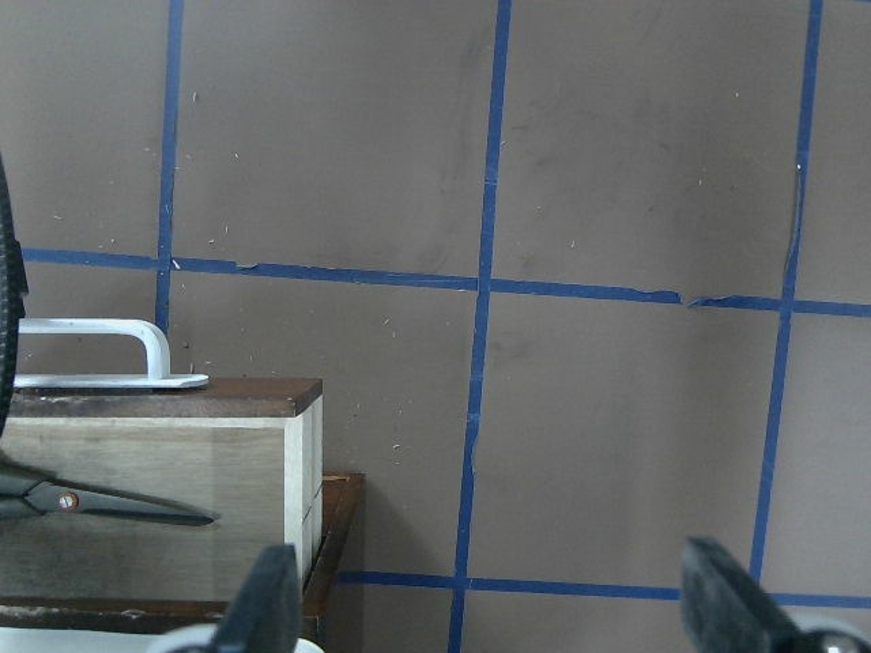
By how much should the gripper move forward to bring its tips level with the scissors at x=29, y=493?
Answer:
0.154 m
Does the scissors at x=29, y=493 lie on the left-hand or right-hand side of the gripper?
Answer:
Left
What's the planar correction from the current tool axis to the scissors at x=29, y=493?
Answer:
Left by 0.222 m, down by 0.043 m
